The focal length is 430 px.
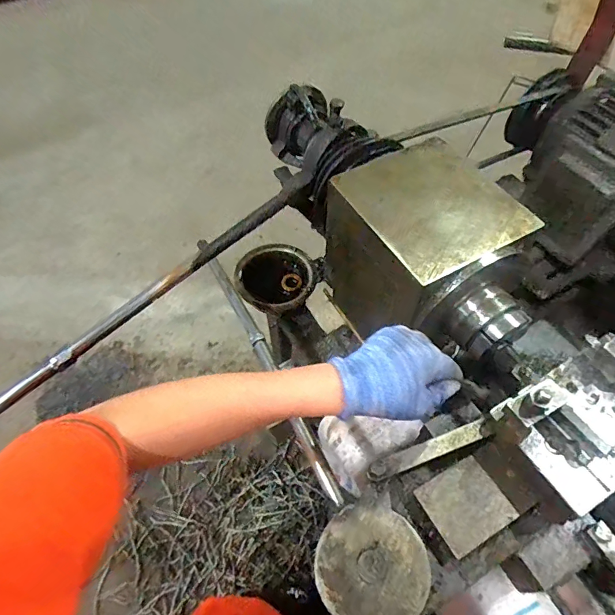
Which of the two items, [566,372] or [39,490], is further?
[566,372]

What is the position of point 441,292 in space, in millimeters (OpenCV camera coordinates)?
(129, -14, 414)

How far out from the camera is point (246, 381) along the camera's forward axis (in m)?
0.366

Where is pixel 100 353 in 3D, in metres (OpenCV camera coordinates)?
(-0.738, 0.166, 1.533)

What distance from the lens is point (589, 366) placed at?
44.7 cm

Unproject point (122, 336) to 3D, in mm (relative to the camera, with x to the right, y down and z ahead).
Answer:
(-655, 101, 1517)

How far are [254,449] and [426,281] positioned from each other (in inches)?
41.63

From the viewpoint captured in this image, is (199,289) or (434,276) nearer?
(434,276)

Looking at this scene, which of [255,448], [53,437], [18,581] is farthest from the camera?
[255,448]

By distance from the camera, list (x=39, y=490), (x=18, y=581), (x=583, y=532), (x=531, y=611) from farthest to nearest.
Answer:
1. (x=531, y=611)
2. (x=583, y=532)
3. (x=39, y=490)
4. (x=18, y=581)

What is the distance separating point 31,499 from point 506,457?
0.418 m

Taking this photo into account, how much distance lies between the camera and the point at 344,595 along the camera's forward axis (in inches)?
14.62

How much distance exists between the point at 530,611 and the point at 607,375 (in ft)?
0.902

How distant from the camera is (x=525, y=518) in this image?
16.61 inches

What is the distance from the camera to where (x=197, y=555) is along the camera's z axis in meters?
1.153

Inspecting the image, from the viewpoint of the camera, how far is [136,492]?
125.6 centimetres

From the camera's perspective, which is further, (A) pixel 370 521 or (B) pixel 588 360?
(B) pixel 588 360

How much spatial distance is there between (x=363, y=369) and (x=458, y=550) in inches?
7.73

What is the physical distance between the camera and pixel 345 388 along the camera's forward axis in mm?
359

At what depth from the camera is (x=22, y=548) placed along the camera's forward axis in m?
0.220

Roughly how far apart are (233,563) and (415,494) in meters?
0.887

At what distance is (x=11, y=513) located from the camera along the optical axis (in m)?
0.233

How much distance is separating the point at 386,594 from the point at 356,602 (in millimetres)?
27
